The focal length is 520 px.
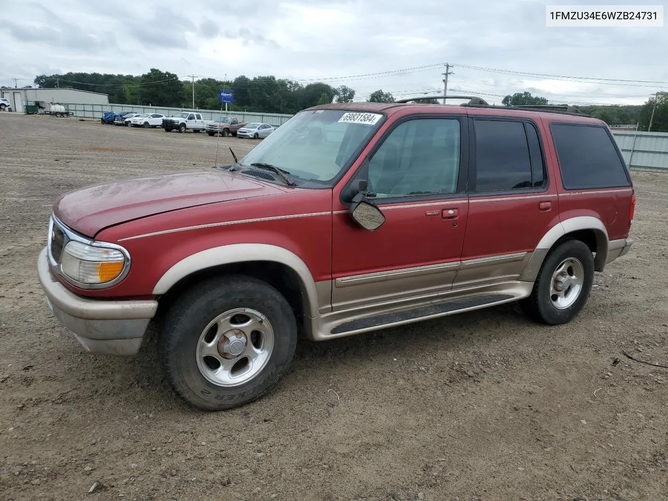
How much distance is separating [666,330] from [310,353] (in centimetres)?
341

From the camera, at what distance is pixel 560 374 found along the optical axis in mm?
3994

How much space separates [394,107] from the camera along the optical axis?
3926mm

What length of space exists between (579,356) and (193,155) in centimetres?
1833

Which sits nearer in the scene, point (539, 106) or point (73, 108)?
point (539, 106)

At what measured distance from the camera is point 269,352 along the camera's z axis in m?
3.36

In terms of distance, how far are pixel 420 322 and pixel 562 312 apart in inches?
54.4

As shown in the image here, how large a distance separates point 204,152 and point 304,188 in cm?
1961

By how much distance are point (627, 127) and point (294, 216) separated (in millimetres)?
42732

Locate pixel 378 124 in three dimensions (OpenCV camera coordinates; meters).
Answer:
(0.32, -0.91, 3.71)

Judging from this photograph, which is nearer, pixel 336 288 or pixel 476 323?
pixel 336 288

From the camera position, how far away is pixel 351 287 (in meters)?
3.60

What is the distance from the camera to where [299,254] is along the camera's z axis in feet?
10.8

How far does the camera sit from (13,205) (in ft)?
29.1

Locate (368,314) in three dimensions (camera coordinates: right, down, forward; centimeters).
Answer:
(25, 47, 377)

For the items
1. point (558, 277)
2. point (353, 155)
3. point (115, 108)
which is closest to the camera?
point (353, 155)

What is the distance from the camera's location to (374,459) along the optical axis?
2.90m

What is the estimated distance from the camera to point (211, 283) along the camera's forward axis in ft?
10.2

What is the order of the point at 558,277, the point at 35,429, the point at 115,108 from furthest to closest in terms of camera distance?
the point at 115,108 > the point at 558,277 > the point at 35,429

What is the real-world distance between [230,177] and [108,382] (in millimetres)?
1679

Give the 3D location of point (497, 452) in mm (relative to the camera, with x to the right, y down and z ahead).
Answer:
(954, 1180, 3016)

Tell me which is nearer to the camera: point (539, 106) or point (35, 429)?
point (35, 429)

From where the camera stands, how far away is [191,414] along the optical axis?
3.26 m
